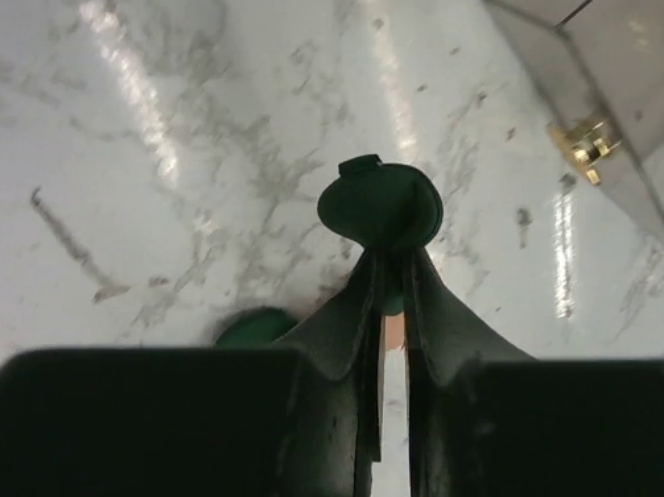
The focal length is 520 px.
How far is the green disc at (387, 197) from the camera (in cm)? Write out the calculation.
Physical size ≈ 2.4 cm
Edge pixels: (362, 246), (404, 165)
Size in pixels = sqrt((404 - 362)^2 + (246 - 165)^2) = 91 px
Distance = focal length * physical size / size in pixels = 520 * 2.4 / 91 = 13.7 cm
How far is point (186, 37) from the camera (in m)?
0.201
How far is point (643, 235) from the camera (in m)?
0.356
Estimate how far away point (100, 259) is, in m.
0.231
